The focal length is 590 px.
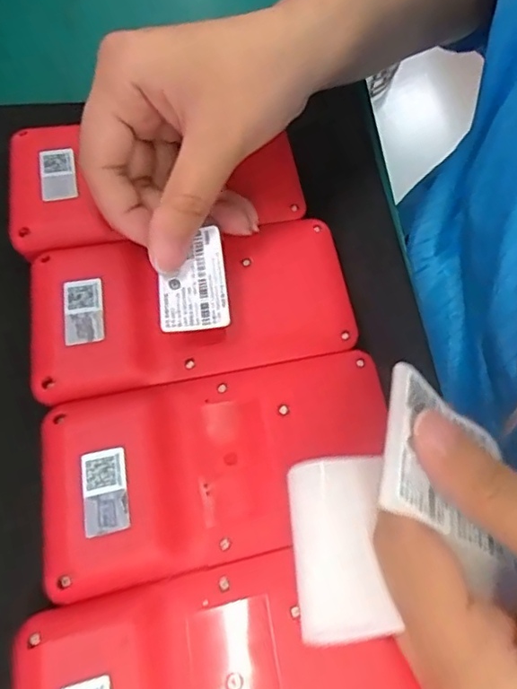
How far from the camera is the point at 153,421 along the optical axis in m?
0.221

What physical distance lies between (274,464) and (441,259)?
181 mm

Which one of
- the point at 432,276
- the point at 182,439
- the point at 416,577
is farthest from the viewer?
the point at 432,276

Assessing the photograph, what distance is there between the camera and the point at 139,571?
20.8 centimetres

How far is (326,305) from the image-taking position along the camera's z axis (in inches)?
9.59

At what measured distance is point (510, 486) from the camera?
0.159 meters

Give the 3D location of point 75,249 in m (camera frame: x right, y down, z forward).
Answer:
(-0.073, -0.040, 0.241)

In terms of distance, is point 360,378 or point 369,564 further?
point 360,378

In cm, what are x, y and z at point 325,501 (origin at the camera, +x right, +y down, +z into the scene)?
(2.1, 4.4, 18.3)

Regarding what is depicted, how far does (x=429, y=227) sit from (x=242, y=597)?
0.234 metres

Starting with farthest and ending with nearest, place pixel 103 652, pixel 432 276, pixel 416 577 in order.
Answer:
pixel 432 276, pixel 103 652, pixel 416 577

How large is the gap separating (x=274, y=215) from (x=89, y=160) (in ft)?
0.275

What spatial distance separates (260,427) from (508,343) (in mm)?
96

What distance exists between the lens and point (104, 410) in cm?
22.1

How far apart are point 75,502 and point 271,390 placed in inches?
2.91

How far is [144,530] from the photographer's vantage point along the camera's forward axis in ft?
0.686

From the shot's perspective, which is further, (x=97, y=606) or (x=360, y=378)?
(x=360, y=378)

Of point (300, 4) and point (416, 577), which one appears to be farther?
point (300, 4)

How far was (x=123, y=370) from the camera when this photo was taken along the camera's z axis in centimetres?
22.7

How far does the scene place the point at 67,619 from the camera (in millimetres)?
204

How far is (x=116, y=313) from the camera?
9.04 inches

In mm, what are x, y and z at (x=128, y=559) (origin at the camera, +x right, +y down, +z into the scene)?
(-39, 64, 207)
